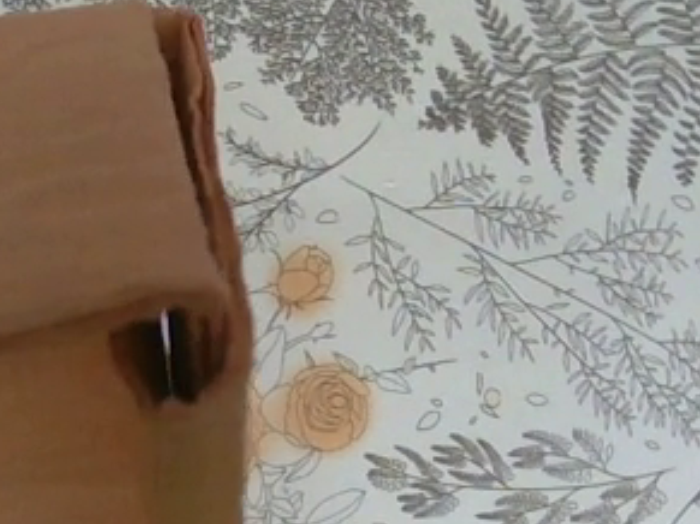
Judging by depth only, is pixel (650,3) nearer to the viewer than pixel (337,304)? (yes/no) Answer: no
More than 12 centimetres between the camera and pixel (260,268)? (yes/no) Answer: yes
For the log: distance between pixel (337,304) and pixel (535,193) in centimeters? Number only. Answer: 8.0
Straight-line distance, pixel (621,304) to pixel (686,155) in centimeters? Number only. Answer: 6.0
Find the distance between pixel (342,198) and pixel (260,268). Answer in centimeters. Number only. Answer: 3.5
